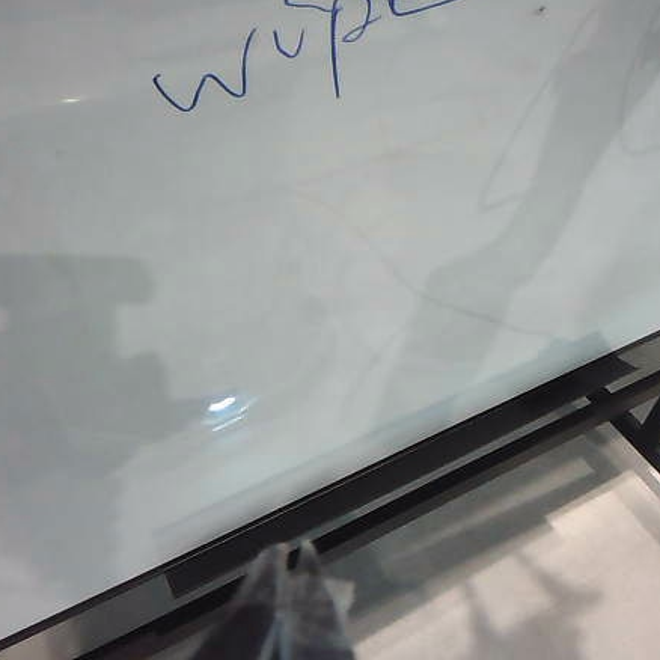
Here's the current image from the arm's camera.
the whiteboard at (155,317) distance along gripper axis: 30 centimeters
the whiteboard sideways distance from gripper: Left: 12 centimeters
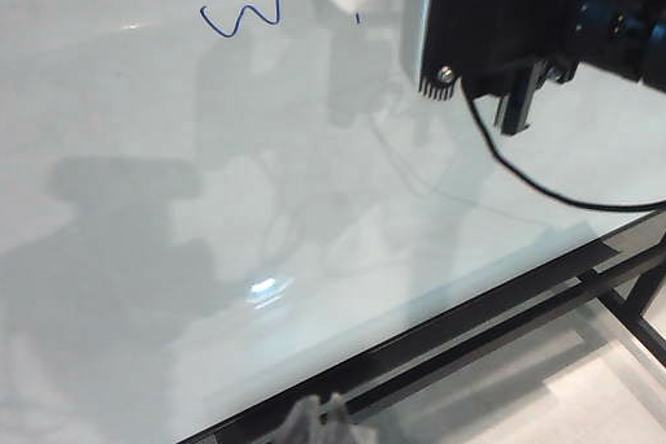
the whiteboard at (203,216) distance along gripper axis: 29 centimeters
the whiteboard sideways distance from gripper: Left: 12 centimeters
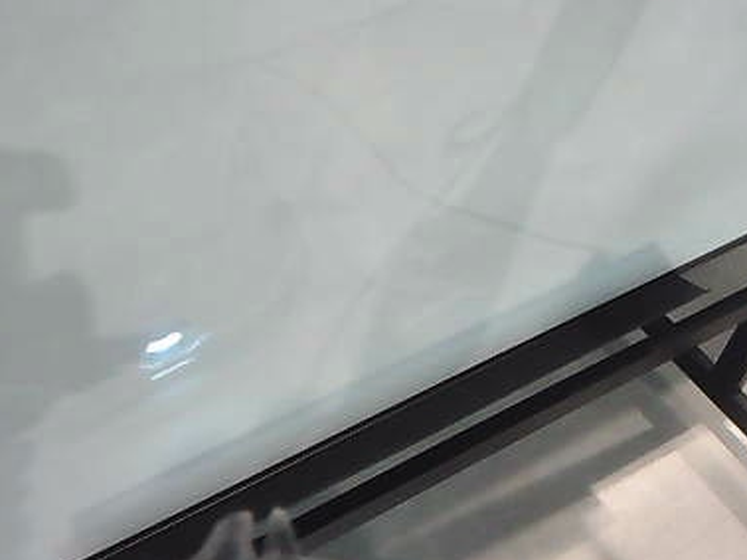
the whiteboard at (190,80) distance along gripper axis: 31 centimeters
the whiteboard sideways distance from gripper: Left: 6 centimeters
